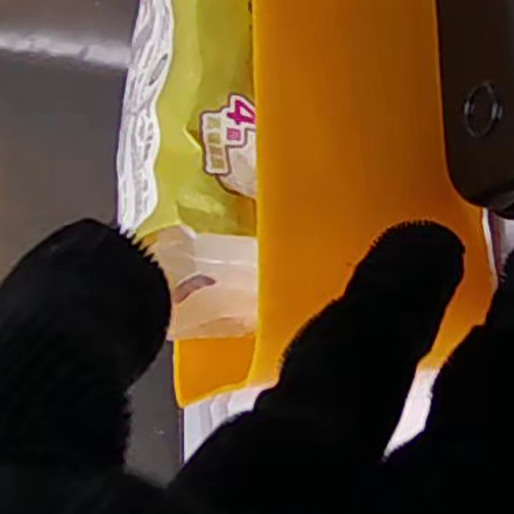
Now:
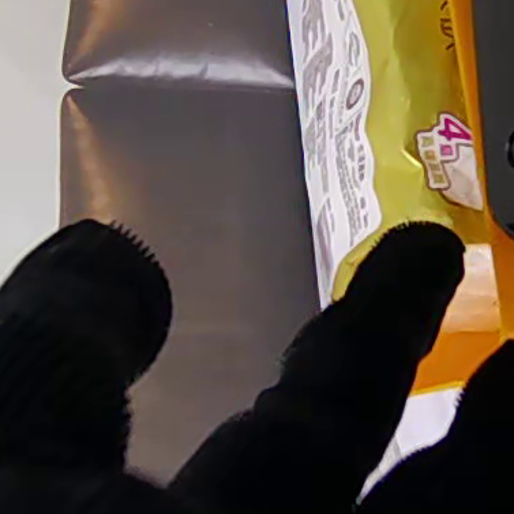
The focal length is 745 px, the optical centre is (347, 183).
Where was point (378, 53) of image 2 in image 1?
[180, 28]
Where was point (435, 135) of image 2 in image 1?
[223, 117]
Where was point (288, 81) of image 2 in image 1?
hidden
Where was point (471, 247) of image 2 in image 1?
[243, 239]
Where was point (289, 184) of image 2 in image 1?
hidden
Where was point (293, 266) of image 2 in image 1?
hidden
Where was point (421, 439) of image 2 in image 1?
hidden
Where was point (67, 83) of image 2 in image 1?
out of view
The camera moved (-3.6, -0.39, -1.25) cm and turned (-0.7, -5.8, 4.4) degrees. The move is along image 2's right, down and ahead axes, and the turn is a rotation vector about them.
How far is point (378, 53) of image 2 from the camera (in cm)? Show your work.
In image 1: (180, 28)
Lens distortion: small
With the camera's turn undone = (180, 28) rotated by (0.7, 5.8, -4.4) degrees = (246, 32)
Shift in x = 246 − 378 = -132 px
Pixels from centre = 246 − 347 = -101 px
Depth = (focal length × move right − pixels from centre × move ahead) ÷ shift = (745 × (-3.6) − (-101) × (-1.25)) ÷ (-132) = (-2682 − 126.25) ÷ (-132) = -2808.25 ÷ (-132) = 21.3 cm
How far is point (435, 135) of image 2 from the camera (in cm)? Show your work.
In image 1: (223, 117)
Lens distortion: small
With the camera's turn undone = (223, 117) rotated by (0.7, 5.8, -4.4) degrees = (294, 115)
Shift in x = 294 − 435 = -141 px
Pixels from centre = 294 − 347 = -53 px
Depth = (focal length × move right − pixels from centre × move ahead) ÷ shift = (745 × (-3.6) − (-53) × (-1.25)) ÷ (-141) = (-2682 − 66.25) ÷ (-141) = -2748.25 ÷ (-141) = 19.5 cm
